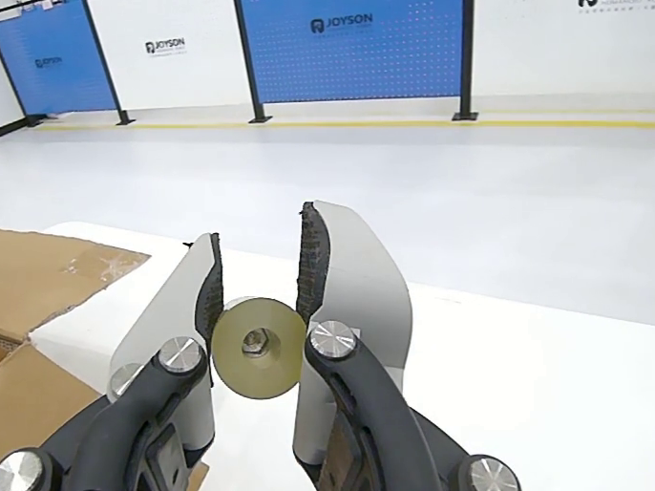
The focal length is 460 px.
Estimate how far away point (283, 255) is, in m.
1.788
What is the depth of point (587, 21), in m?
2.161
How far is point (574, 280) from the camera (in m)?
1.354
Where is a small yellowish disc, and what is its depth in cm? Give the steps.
Location: (255, 359)
Edge pixels: (251, 398), (262, 297)
Span in pixels = √((262 - 251)² + (398 - 297)²) = 102 px
Real span ≈ 2.5 cm
Depth = focal length · real span / span in pixels = 460 · 2.5 / 102 = 11.3 cm
